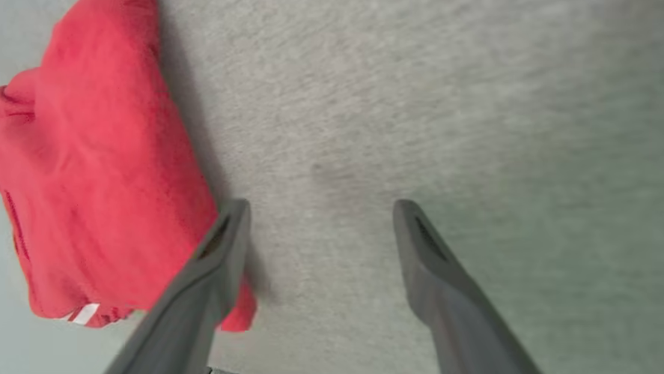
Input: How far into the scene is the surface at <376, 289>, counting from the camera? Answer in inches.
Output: 5.0 in
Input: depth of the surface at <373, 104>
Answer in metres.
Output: 0.111 m
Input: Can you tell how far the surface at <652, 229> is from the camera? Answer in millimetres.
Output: 80 mm
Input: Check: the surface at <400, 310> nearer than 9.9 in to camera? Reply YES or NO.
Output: YES
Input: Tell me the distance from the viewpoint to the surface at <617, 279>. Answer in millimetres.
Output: 86 mm
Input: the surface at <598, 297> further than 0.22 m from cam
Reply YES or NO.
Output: NO
